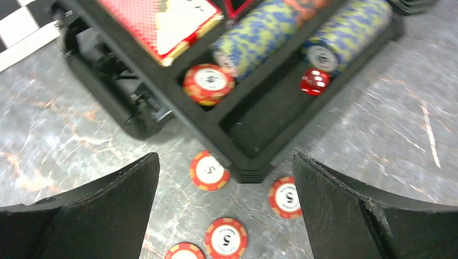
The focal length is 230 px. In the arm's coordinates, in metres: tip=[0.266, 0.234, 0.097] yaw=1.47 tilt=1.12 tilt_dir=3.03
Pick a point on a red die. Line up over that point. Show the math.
Red die: at (315, 81)
Going straight down, the gripper lands at: (225, 160)
Error right in the picture ≈ 0.078 m
Error up in the picture ≈ 0.068 m
Picture right, in the arm's axes = (cos(yaw), sin(yaw)) = (cos(1.47), sin(1.47)) = (0.101, 0.995)
Picture up, in the arm's axes = (-sin(yaw), cos(yaw)) = (-0.995, 0.101)
Move = error right × picture right + error up × picture up = 0.078 × (0.101, 0.995) + 0.068 × (-0.995, 0.101) = (-0.060, 0.084) m
Target = tip + move = (0.266, 0.234) + (-0.060, 0.084) = (0.206, 0.318) m
Length of the move = √((-0.060)² + 0.084²) = 0.103 m
Lined up to begin with (within 0.02 m)? 0.103 ≥ 0.02, so no
